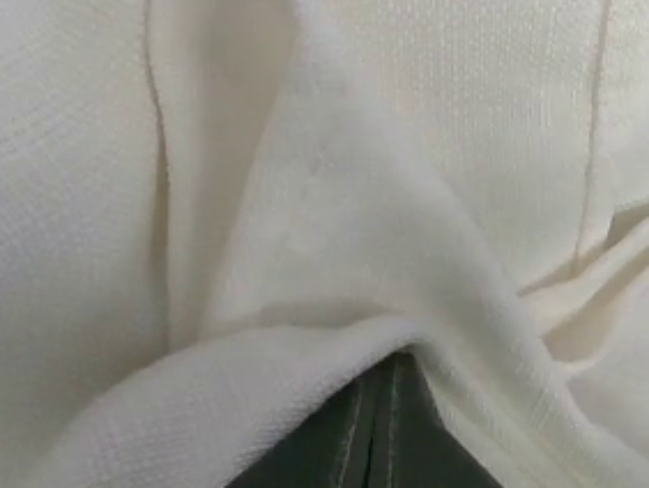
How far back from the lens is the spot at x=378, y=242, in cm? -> Approx. 14 cm
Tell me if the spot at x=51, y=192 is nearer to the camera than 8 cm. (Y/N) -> N
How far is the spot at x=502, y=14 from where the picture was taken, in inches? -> Approx. 5 in
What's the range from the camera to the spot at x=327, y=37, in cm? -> Approx. 12 cm
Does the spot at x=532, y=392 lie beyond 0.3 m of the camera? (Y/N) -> N
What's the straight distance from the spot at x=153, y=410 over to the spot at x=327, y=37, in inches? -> Approx. 2 in
